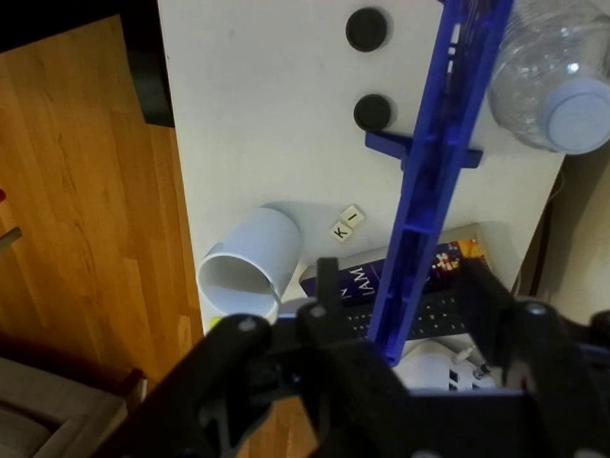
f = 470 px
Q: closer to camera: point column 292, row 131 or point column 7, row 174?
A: point column 292, row 131
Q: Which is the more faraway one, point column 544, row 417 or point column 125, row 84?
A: point column 125, row 84
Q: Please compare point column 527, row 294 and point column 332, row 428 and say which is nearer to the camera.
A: point column 332, row 428
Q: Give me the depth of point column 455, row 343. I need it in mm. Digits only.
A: 508
